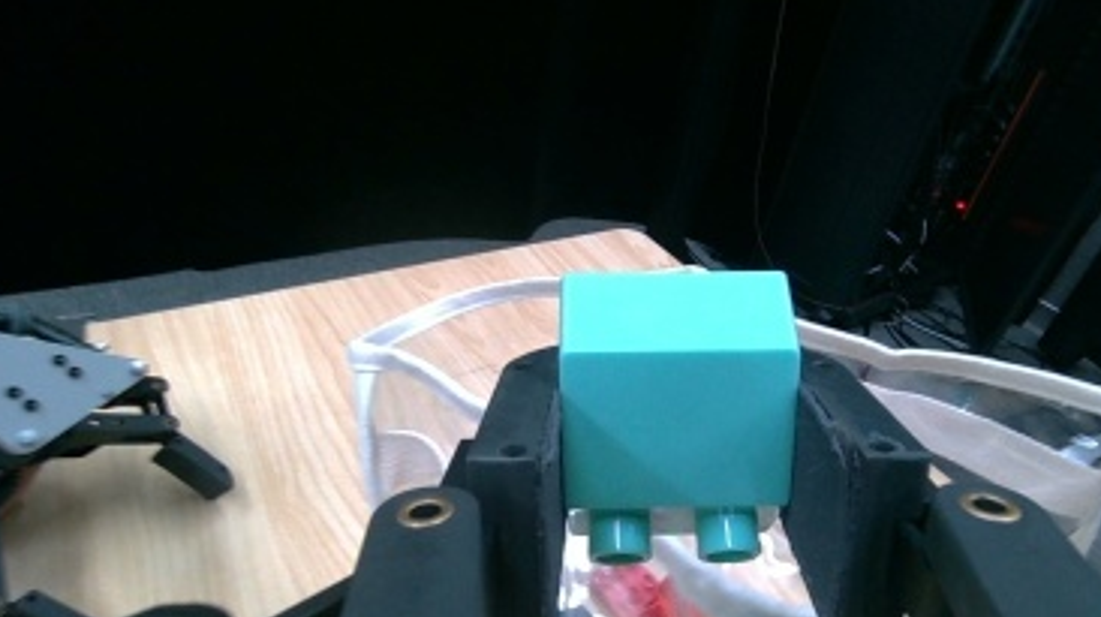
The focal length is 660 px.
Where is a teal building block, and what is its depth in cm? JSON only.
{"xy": [675, 341], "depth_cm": 9.0}
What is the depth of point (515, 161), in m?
1.550
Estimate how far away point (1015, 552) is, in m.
0.061
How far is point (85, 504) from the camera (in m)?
0.353
